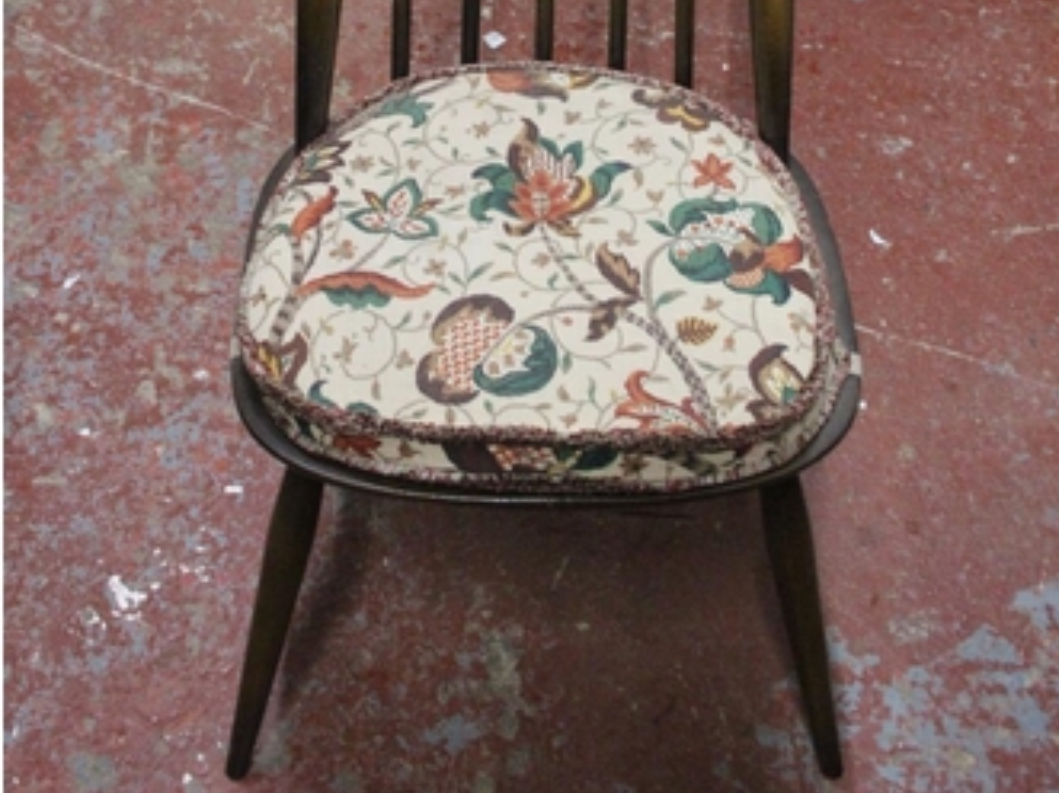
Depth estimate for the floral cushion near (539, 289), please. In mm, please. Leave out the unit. 1809
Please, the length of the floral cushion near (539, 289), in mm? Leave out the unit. 409
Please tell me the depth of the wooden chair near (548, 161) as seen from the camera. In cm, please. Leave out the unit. 190.0
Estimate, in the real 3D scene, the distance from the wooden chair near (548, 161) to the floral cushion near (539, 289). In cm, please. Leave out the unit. 12.5
